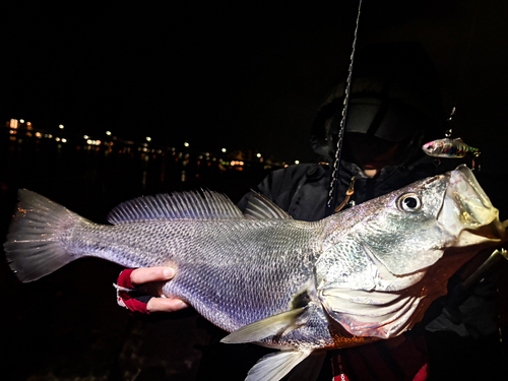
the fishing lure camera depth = 452 mm
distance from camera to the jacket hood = 526 mm
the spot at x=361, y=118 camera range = 523 mm
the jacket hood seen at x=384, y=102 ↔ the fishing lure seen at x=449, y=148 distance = 135 mm
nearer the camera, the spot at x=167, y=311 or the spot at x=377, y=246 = The spot at x=377, y=246
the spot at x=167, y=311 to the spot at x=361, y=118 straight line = 442 mm
